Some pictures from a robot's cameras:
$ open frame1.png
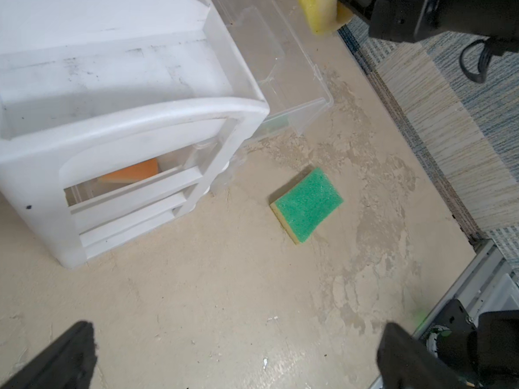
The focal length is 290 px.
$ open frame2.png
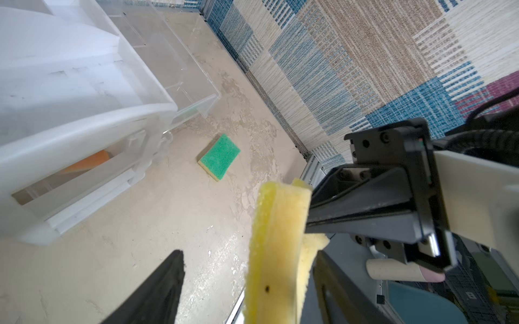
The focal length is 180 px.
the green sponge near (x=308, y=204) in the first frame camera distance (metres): 0.463
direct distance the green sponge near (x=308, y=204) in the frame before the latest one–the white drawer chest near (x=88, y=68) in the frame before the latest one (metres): 0.358
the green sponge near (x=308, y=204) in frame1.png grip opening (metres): 0.066
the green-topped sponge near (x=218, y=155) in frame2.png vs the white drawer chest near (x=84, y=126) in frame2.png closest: white drawer chest
